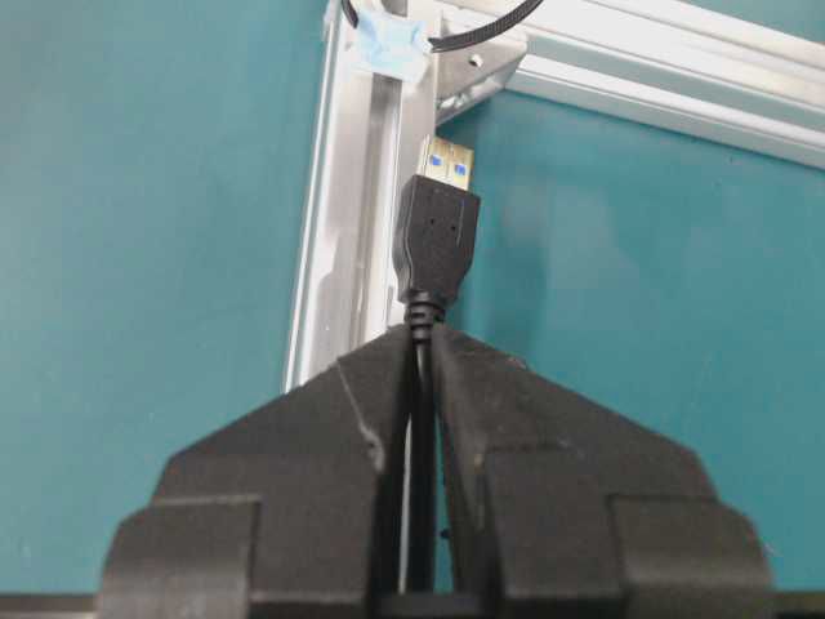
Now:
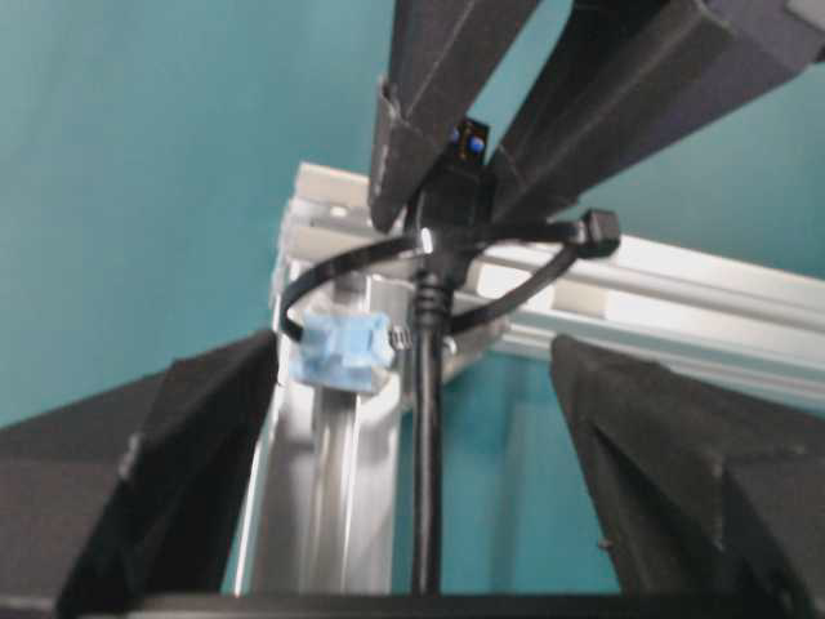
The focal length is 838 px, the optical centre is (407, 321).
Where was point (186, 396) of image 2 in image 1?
on the gripper
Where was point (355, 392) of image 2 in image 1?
[400, 80]
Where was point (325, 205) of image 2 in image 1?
out of view
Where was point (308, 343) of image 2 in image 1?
[361, 32]
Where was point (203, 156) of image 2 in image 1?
out of view
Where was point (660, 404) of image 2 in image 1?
on the gripper
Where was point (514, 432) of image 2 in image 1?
[534, 158]
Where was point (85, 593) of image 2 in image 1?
on the gripper
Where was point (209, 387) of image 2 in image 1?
on the gripper
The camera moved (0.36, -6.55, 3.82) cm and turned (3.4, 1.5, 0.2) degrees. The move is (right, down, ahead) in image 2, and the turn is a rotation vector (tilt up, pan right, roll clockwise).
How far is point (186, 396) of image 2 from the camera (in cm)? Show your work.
Match in image 1: it moves with the camera, so can't triangulate
Estimated depth: about 9.8 cm
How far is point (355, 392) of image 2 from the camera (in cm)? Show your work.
Match in image 1: (400, 80)
Lens distortion: small
Corrected for the turn = (400, 80) rotated by (-3.4, -1.5, -0.2) degrees = (378, 133)
Shift in y = 133 - 392 = -259 px
Pixels from centre = 133 - 321 = -188 px
Depth = (focal length * move down - pixels from centre * move ahead) / shift = (838 * (-6.55) - (-188) * 3.82) / (-259) = (-5488.9 - (-718.16)) / (-259) = -4770.74 / (-259) = 18.4 cm
